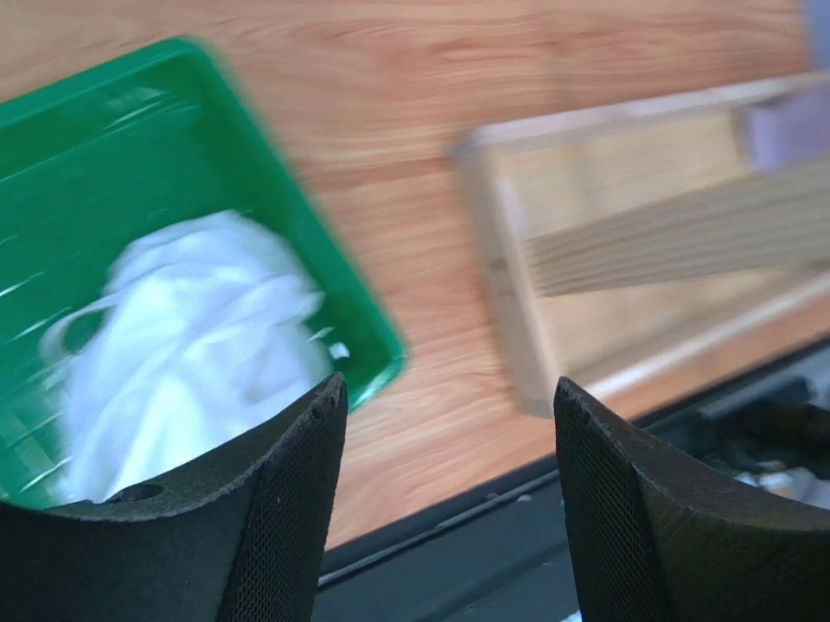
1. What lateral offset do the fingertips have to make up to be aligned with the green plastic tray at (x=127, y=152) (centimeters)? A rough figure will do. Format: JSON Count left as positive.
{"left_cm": 21}
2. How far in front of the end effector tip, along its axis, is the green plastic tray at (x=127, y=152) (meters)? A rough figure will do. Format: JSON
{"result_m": 0.23}
